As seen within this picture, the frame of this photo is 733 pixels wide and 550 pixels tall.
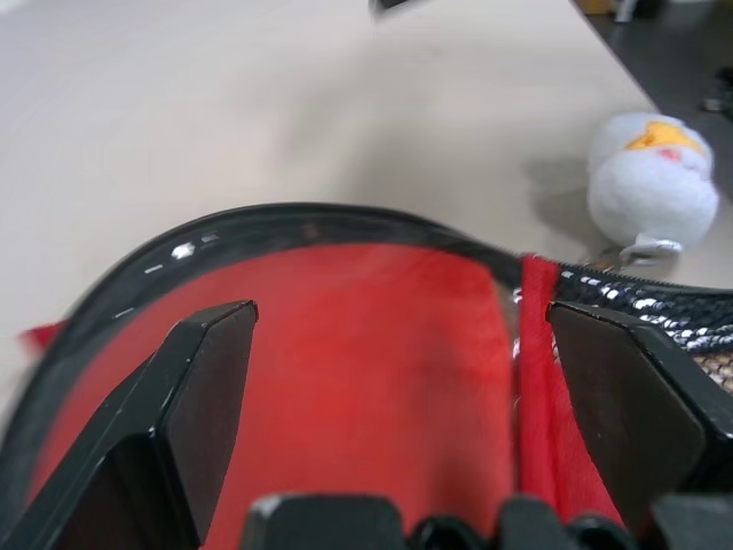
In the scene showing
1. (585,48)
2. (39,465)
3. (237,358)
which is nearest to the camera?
(237,358)

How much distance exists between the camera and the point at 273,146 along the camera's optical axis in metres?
0.26

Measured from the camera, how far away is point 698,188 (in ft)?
0.56

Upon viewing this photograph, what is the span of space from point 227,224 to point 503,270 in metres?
0.12

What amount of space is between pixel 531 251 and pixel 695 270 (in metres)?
0.06

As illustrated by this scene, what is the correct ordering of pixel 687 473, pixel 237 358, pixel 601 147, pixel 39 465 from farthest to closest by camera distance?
1. pixel 601 147
2. pixel 39 465
3. pixel 237 358
4. pixel 687 473

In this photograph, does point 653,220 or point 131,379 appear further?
point 653,220

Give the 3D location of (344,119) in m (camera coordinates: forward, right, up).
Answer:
(0.280, -0.014, 0.098)

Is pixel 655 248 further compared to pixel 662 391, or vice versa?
pixel 655 248

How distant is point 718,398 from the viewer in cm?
6.2

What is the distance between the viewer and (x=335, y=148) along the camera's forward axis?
260mm

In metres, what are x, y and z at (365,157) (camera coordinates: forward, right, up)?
(0.254, 0.000, 0.067)

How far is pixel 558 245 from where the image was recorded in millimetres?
200

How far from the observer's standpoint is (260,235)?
0.19 m

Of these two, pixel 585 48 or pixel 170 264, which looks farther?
pixel 585 48

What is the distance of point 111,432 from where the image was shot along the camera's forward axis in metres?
0.06

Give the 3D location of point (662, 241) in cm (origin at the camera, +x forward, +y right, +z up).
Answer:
(17.8, 11.8, 1.4)

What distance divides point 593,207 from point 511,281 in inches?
2.28

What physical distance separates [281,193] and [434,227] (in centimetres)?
8.7

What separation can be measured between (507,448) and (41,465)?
0.14 meters

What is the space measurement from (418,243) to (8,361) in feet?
0.53

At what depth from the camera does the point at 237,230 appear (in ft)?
0.64

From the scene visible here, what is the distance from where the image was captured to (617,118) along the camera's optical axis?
205 mm
